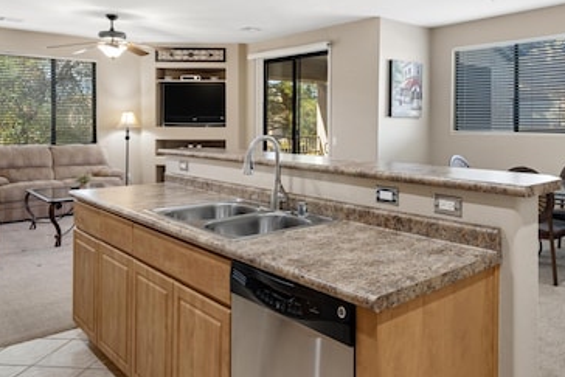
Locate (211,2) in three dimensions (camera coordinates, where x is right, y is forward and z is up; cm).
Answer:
(-78, 546, 212)

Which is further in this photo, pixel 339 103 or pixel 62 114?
pixel 62 114

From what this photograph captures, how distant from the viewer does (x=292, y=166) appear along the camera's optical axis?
94.7 inches

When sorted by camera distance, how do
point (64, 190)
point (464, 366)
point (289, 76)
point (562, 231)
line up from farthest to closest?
point (289, 76)
point (64, 190)
point (562, 231)
point (464, 366)

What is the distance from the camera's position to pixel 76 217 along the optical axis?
3146 millimetres

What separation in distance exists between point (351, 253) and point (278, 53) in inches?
250

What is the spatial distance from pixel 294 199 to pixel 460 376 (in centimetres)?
117

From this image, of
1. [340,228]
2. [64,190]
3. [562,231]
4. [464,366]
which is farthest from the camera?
[64,190]

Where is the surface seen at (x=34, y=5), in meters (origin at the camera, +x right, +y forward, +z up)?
(-2.81, 5.88, 2.14)

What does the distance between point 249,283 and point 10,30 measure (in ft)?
24.6

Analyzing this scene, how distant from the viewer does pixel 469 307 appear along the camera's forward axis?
1.49 meters

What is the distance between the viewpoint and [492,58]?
5707 millimetres

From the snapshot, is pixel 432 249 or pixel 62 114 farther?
pixel 62 114

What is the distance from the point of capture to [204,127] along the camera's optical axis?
8.57m

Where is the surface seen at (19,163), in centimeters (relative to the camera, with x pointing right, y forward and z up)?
(-369, 757, 40)

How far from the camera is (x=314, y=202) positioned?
2.28 metres

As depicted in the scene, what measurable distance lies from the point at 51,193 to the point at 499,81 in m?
5.54

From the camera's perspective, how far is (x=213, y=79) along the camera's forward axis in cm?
849

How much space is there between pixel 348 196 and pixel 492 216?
0.70m

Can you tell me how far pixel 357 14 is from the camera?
5746 millimetres

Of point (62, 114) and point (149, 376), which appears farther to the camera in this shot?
point (62, 114)

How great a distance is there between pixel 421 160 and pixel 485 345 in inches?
208

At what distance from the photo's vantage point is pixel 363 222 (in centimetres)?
202
